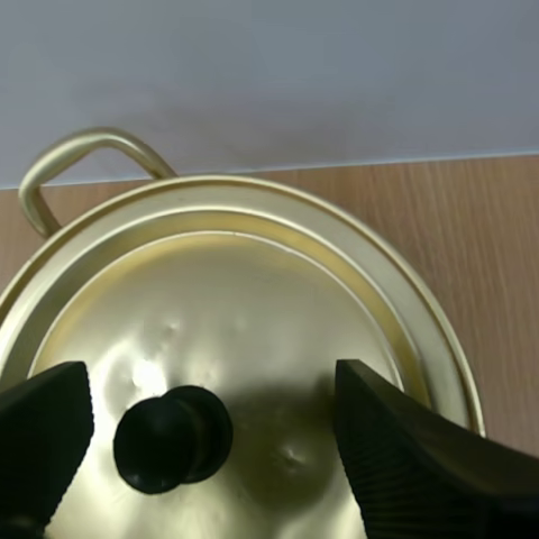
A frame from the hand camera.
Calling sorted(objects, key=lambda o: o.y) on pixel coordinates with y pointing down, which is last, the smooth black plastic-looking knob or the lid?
the smooth black plastic-looking knob

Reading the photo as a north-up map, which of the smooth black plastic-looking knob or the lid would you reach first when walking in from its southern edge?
the smooth black plastic-looking knob

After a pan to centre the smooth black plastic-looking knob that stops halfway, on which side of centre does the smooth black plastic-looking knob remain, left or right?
left

